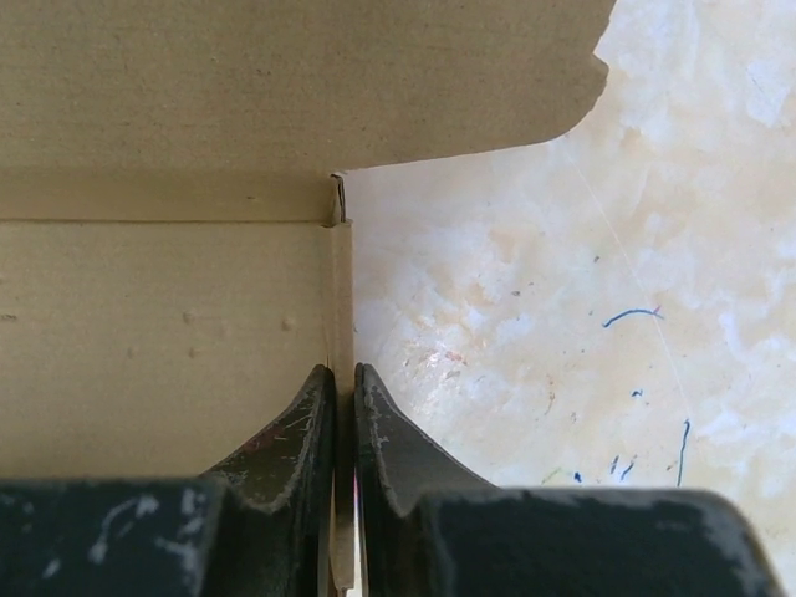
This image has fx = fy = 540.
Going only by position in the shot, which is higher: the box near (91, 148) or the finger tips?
the box near (91, 148)
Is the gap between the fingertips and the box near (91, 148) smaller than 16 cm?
yes
